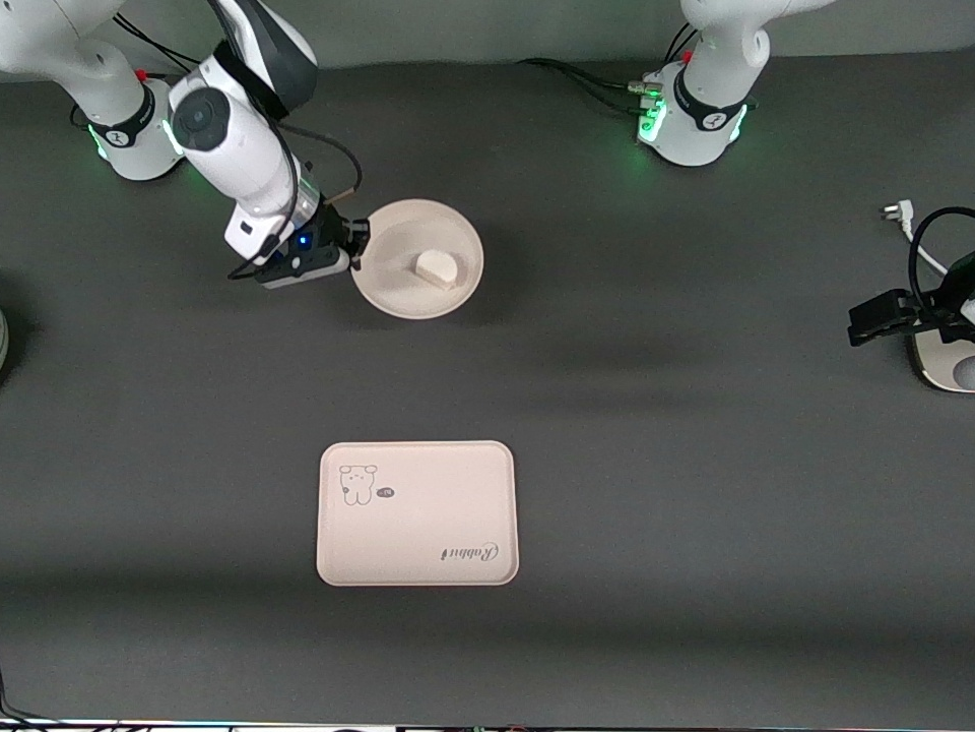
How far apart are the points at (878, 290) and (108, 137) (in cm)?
134.8
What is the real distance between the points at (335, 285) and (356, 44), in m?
0.51
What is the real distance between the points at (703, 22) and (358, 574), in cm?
94.3
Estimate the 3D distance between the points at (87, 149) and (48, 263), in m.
0.25
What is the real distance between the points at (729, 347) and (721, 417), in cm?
12.4
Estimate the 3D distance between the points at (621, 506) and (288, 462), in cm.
52.5
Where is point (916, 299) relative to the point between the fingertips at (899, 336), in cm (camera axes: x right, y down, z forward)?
-5.5, -2.8, -9.4
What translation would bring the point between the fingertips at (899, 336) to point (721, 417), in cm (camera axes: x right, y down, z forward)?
0.1, 11.2, 37.9
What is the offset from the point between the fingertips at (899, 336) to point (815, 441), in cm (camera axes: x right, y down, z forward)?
13.7, 14.9, 35.7
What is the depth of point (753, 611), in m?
0.96
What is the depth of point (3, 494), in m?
1.07
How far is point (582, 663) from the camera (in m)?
0.94
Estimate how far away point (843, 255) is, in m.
1.15
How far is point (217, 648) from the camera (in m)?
0.97
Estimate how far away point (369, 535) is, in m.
1.02
